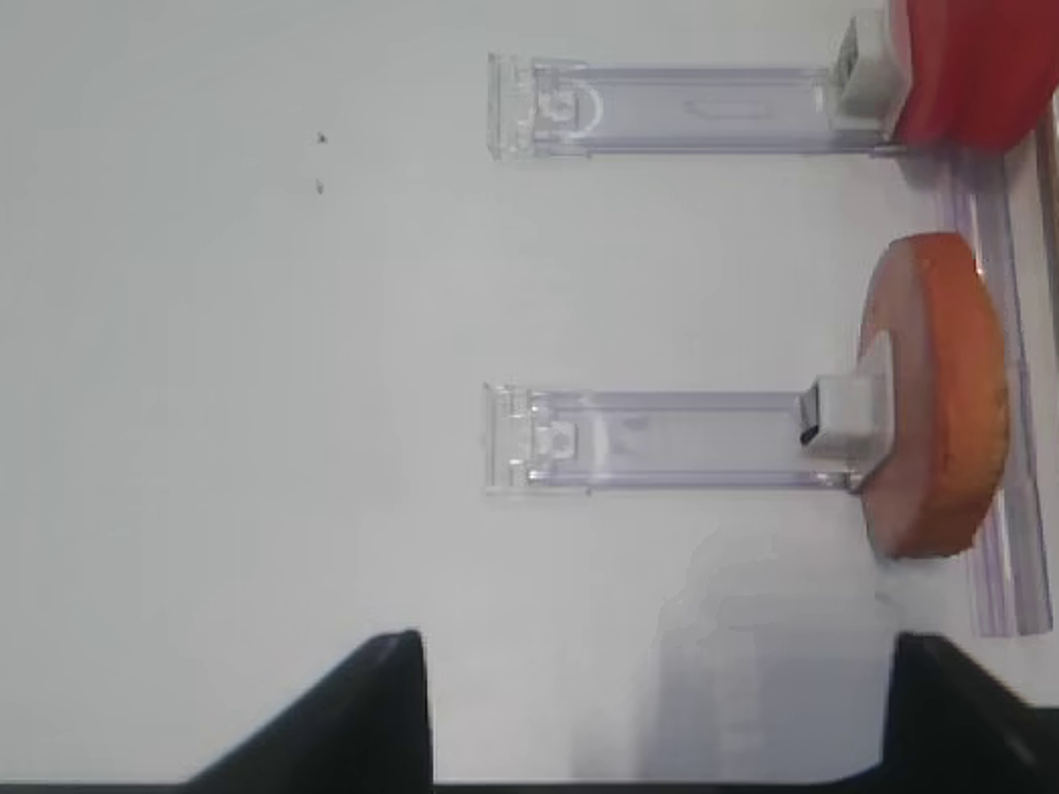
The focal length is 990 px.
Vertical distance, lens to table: 0.332 meters
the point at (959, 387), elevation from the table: 0.099 meters
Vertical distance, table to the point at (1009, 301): 0.000 meters
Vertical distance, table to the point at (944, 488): 0.087 meters
